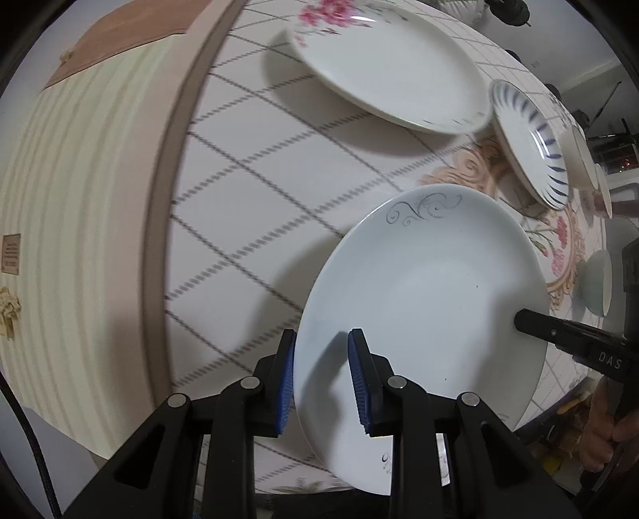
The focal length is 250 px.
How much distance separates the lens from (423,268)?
0.129 meters

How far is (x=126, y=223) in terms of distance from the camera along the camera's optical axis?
0.387ft

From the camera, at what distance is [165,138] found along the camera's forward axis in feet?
0.395

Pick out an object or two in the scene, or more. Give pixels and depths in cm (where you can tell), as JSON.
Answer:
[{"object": "patterned tablecloth", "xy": [248, 168], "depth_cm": 13.1}, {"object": "blue-striped white plate", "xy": [531, 160]}, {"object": "pale green bowl", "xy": [597, 280]}]

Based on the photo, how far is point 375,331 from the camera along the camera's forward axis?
0.126 meters

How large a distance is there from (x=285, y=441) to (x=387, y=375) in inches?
4.11

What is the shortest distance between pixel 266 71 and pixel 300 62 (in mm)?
28

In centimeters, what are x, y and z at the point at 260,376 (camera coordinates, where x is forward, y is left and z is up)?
(8.0, 2.1, -3.7)

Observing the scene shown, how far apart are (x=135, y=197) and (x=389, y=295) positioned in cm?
16.5

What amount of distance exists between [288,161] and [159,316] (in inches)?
4.72

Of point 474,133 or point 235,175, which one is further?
point 474,133

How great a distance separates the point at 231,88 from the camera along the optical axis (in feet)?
0.416

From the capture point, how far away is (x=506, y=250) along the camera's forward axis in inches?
4.94

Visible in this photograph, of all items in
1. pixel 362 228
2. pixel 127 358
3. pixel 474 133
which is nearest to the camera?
pixel 362 228

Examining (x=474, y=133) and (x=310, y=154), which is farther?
(x=474, y=133)

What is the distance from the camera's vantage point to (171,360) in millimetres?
124

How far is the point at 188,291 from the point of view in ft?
0.413

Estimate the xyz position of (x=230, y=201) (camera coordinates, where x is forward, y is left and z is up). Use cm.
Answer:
(13.0, 5.0, 4.1)
